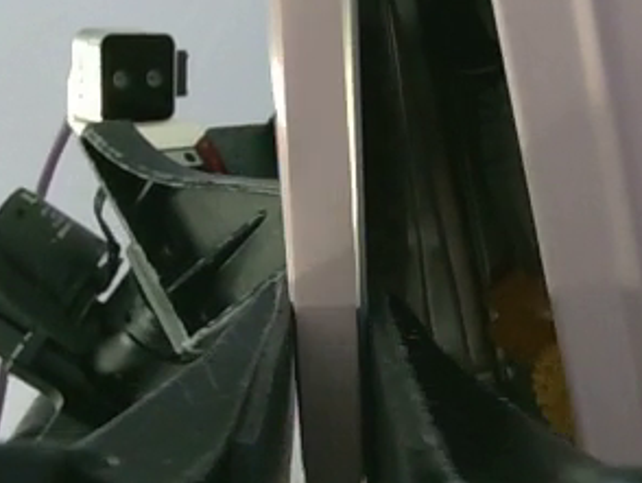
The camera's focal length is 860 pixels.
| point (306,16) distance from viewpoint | 11.3cm |
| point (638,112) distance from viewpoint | 11.5cm |
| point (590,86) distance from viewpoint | 11.4cm |
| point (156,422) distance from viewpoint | 8.7cm |
